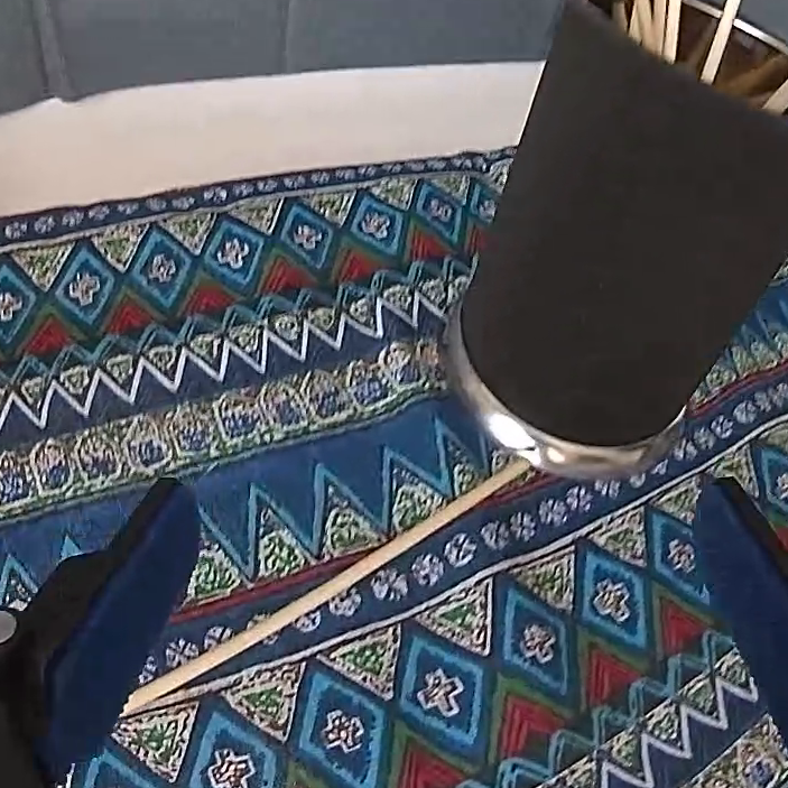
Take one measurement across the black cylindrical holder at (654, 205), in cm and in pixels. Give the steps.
Real span ≈ 9.5 cm
Edges: (503, 195), (760, 296)
Span in pixels = √((760 - 503)² + (296 - 195)²) = 276 px
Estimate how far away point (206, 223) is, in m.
0.317
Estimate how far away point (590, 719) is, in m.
0.196
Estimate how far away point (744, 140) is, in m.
0.168
